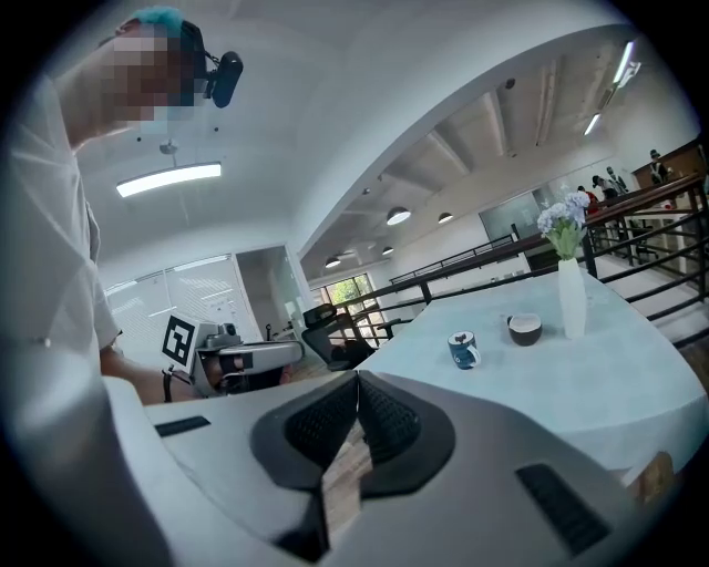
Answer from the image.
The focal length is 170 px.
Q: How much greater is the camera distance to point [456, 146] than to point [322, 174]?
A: 1.30 metres
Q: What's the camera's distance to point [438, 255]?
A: 6.60 metres
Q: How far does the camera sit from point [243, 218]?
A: 2.50 metres
